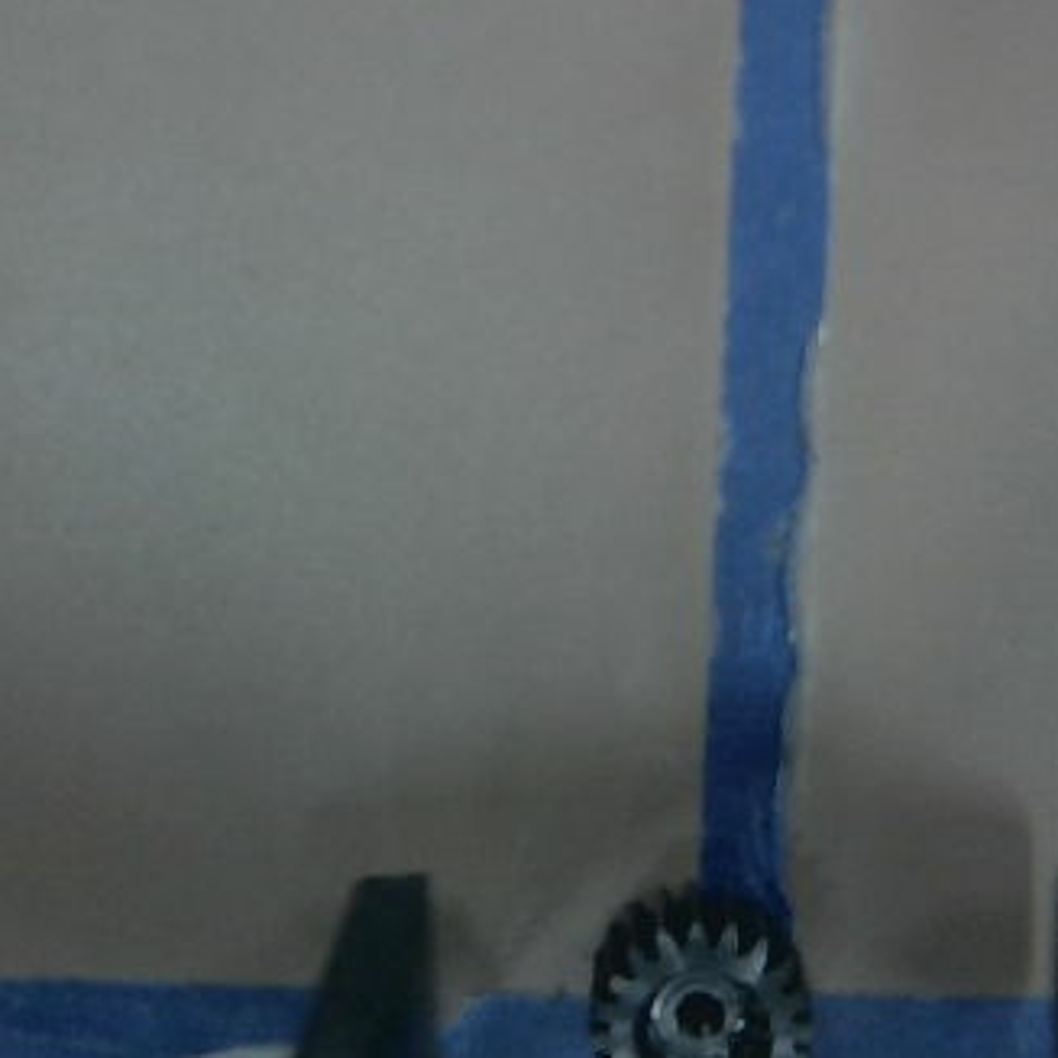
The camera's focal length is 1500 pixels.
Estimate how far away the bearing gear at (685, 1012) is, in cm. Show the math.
Real size ≈ 2.2 cm
Endpoints: (594, 1031), (807, 988)
Size in pixels = √((807 − 594)² + (1031 − 988)²) = 217 px
Depth = focal length × real size ÷ size in pixels = 1500 × 2.2 ÷ 217 = 15.2 cm
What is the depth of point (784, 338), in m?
0.151
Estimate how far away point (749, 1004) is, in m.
0.150
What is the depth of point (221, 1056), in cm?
15.6
